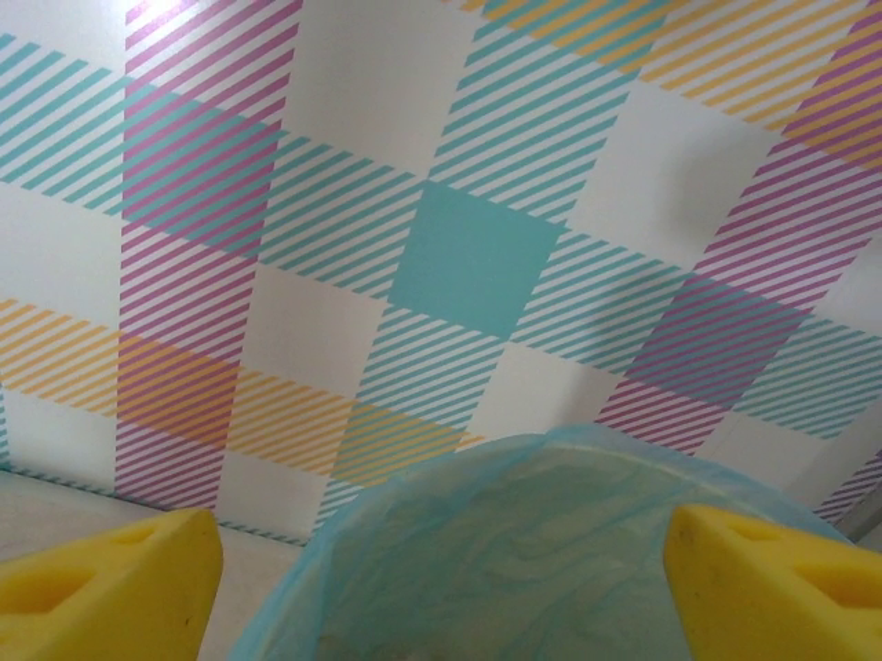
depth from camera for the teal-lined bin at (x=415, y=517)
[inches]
The teal-lined bin at (x=415, y=517) sits about 7.1 in away.

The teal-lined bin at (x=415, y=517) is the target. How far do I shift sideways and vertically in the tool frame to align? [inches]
The in-plane displacement from the gripper axis to the teal-lined bin at (x=415, y=517) amounts to 0.3 in left and 2.5 in down.

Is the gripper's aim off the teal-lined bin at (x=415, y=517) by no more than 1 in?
nope

